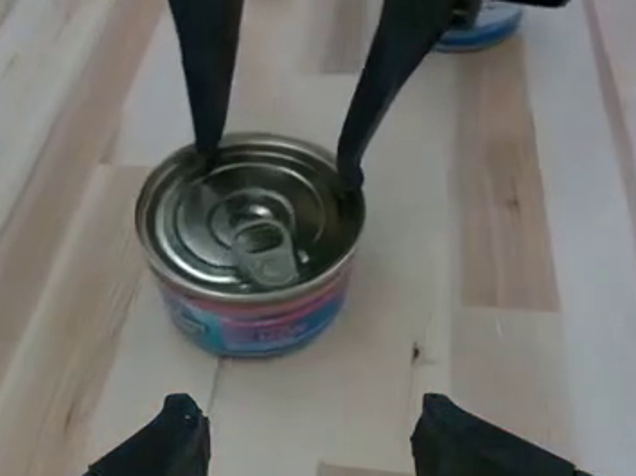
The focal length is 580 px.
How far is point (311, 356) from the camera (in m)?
0.233
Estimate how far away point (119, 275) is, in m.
0.263
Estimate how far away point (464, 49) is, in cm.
32.9
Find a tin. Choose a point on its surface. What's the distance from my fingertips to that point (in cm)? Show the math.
Where the fingertips would meet: pixel (309, 427), depth ~ 11.0 cm
Tin: pixel (247, 218), depth ~ 22.3 cm
Forward = object depth - fingertip depth = 22.3 - 11.0 = 11.3 cm
Right of the fingertips ~ -1.3 cm
Down from the fingertips ~ -6.0 cm
Total distance = sqrt(forward**2 + right**2 + down**2) = sqrt(11.3**2 + (-1.3)**2 + (-6.0)**2) = 12.9 cm
